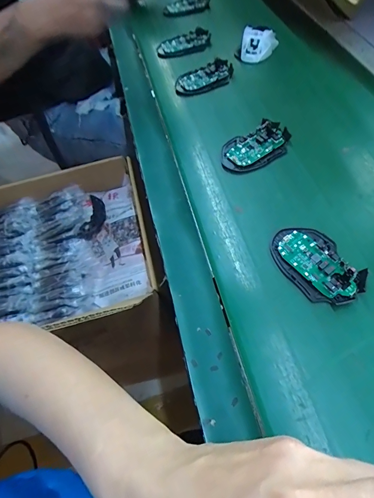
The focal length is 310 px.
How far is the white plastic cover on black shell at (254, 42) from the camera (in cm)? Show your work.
Edges: (240, 44), (278, 44)
Real size ≈ 7.5 cm
Size in the image = 278 - 240 = 38 px
Distance from the camera = focal length · real size / size in the image = 310 · 7.5 / 38 = 61.2 cm
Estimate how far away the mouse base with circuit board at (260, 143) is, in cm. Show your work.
Edges: (223, 168), (286, 127)
Real size ≈ 11.5 cm
Size in the image = √((286 - 223)² + (168 - 127)²) = 75 px
Distance from the camera = focal length · real size / size in the image = 310 · 11.5 / 75 = 47.5 cm
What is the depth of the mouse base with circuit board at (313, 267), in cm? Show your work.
Edges: (276, 233), (355, 298)
Real size ≈ 11.9 cm
Size in the image = √((355 - 276)² + (298 - 233)²) = 102 px
Distance from the camera = focal length · real size / size in the image = 310 · 11.9 / 102 = 36.2 cm
